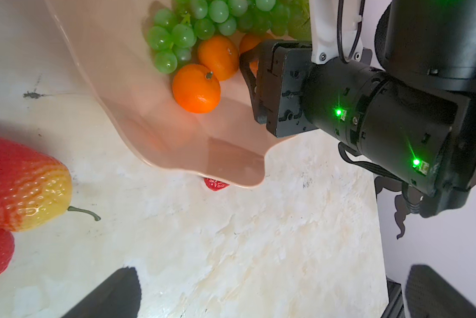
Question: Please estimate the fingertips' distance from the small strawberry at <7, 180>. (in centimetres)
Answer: 14.7 cm

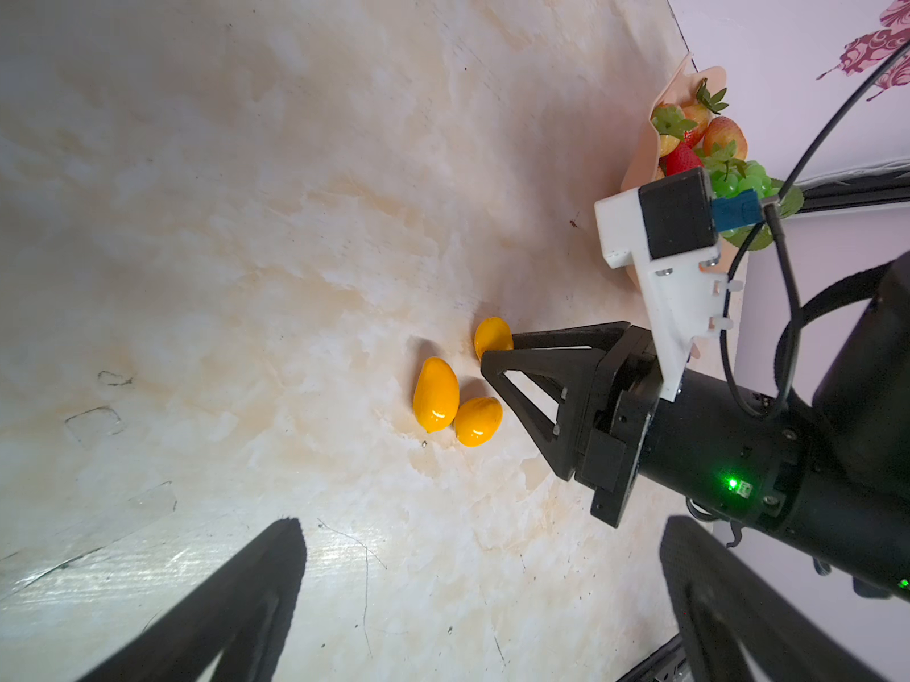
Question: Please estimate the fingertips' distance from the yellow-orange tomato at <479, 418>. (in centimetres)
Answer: 13.4 cm

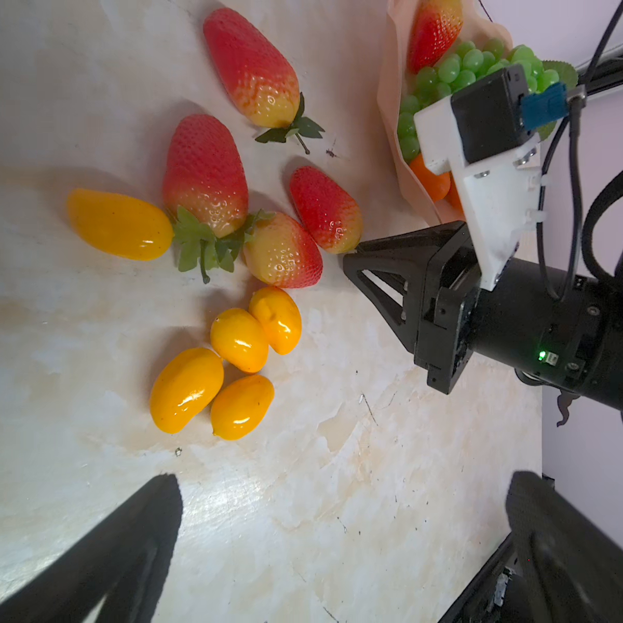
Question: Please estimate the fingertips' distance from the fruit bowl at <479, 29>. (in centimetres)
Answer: 41.9 cm

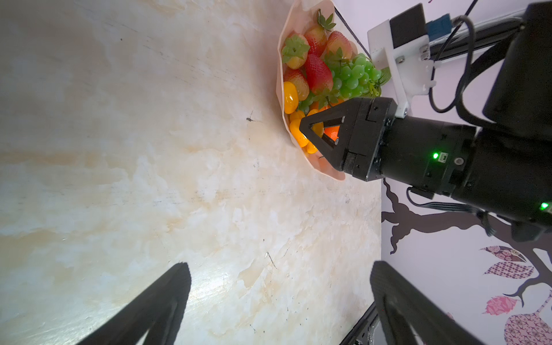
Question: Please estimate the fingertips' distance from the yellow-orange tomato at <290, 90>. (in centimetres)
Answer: 21.3 cm

